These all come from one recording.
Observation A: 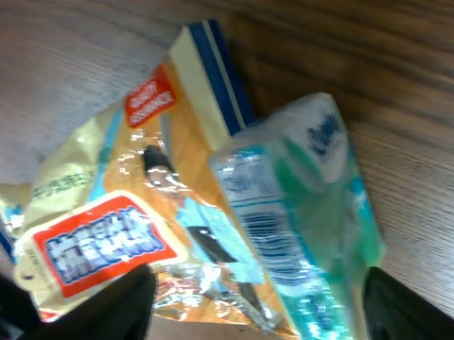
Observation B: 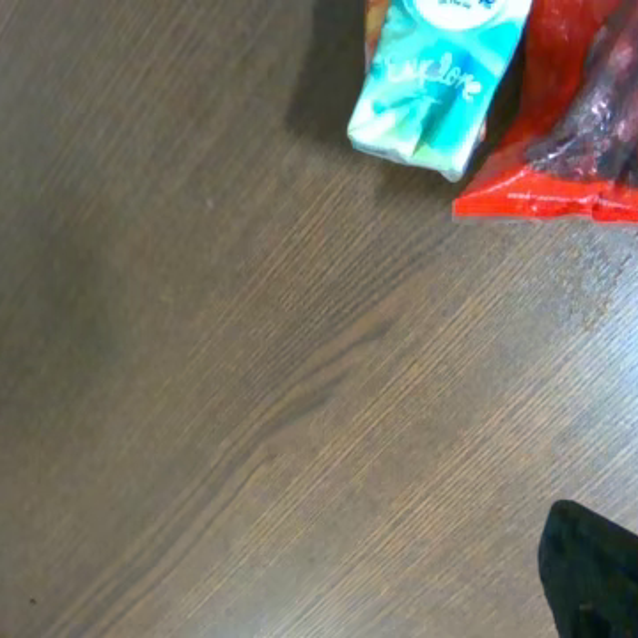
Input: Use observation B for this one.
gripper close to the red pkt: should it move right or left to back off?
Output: Left.
